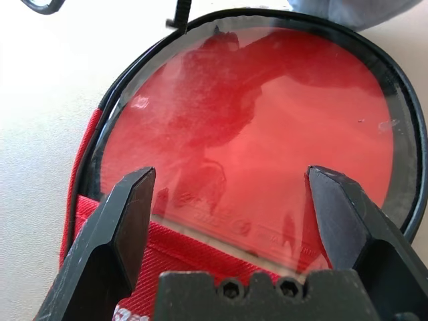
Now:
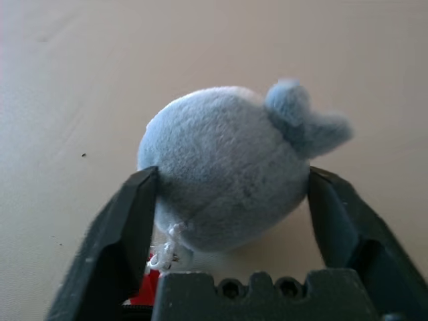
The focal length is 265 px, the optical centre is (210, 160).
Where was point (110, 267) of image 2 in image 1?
on the gripper
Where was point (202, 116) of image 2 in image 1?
out of view
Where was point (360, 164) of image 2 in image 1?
out of view
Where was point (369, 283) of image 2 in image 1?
on the gripper
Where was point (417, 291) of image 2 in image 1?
on the gripper
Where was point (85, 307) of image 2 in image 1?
on the gripper
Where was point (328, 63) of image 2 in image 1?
out of view
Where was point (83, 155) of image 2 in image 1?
out of view
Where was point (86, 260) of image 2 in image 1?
on the gripper
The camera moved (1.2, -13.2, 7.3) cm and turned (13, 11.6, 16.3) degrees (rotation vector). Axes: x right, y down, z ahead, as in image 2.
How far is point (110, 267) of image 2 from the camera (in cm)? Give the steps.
Same point in image 1: it moves with the camera, so can't triangulate
Depth by eye ≈ 7.5 cm
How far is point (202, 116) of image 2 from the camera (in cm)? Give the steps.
Same point in image 1: out of view, so can't triangulate
Depth by eye ≈ 10.9 cm
